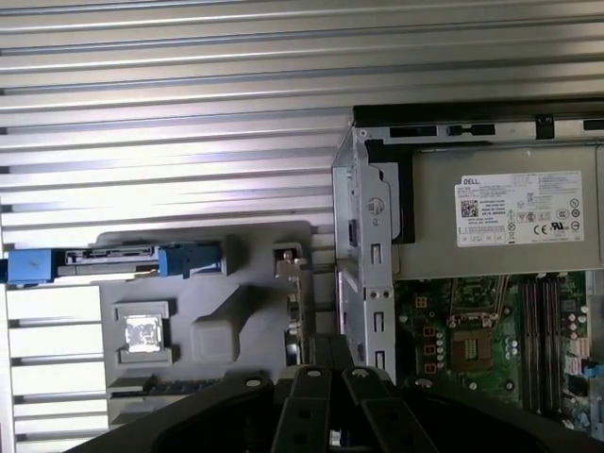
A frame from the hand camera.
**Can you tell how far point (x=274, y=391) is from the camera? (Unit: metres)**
0.107 m

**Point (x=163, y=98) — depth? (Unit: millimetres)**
378 mm

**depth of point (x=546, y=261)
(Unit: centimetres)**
22.3 cm

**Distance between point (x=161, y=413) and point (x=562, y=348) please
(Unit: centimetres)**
40.8 cm

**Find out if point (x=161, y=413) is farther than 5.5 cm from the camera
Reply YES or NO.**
YES

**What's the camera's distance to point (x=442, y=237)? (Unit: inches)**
8.8 in

